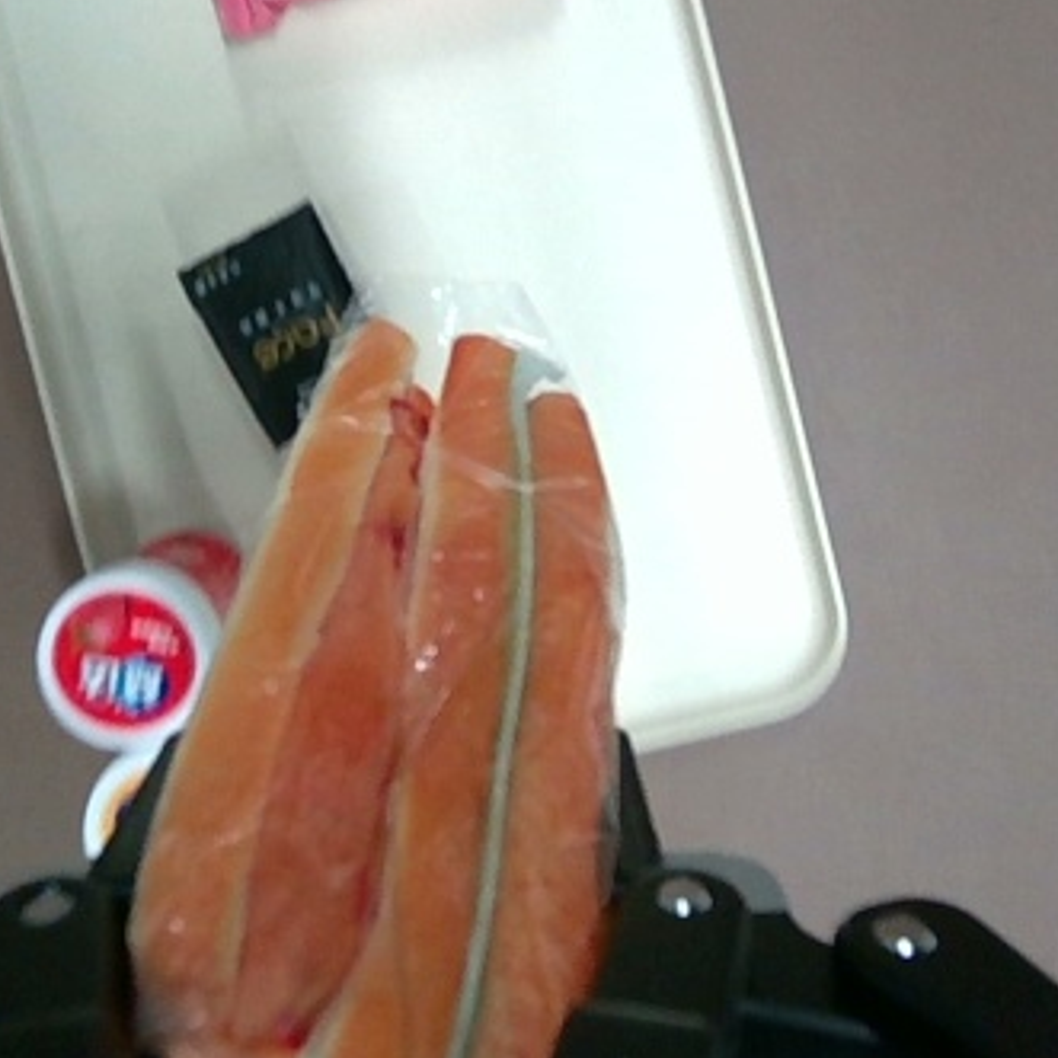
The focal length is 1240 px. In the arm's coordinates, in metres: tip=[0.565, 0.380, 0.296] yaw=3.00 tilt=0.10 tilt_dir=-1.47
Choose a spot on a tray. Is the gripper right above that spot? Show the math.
Tray: at (692, 324)
Spot straight below the gripper: (406, 782)
Offset right in the image ≈ 0.078 m
Offset up in the image ≈ 0.055 m
Image right, in the arm's axes = (cos(yaw), sin(yaw)) = (cos(3.00), sin(3.00)) = (-0.990, 0.141)
Image up, in the arm's axes = (-sin(yaw), cos(yaw)) = (-0.141, -0.990)
Move = offset right × image right + offset up × image up = 0.078 × (-0.990, 0.141) + 0.055 × (-0.141, -0.990) = (-0.085, -0.043) m
Goal = tip + move = (0.565, 0.380) + (-0.085, -0.043) = (0.480, 0.337) m
Length of the move = √((-0.085)² + (-0.043)²) = 0.095 m
Lined up (within 0.02 m)? 0.095 ≥ 0.02, so no
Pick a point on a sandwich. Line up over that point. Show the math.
Sandwich: at (391, 711)
Spot straight below the gripper: (406, 782)
Offset right in the image ≈ 0.002 m
Offset up in the image ≈ 0.017 m
Image right, in the arm's axes = (cos(yaw), sin(yaw)) = (cos(3.00), sin(3.00)) = (-0.990, 0.141)
Image up, in the arm's axes = (-sin(yaw), cos(yaw)) = (-0.141, -0.990)
Move = offset right × image right + offset up × image up = 0.002 × (-0.990, 0.141) + 0.017 × (-0.141, -0.990) = (-0.004, -0.017) m
Goal = tip + move = (0.565, 0.380) + (-0.004, -0.017) = (0.561, 0.363) m
Length of the move = √((-0.004)² + (-0.017)²) = 0.017 m
Already lined up (within 0.02 m)? 0.017 < 0.02, so yes
